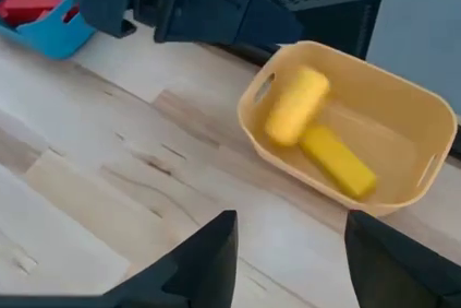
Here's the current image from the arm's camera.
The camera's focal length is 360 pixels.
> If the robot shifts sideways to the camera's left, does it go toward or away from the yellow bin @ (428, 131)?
away from
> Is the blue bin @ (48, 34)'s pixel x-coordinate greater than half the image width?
no
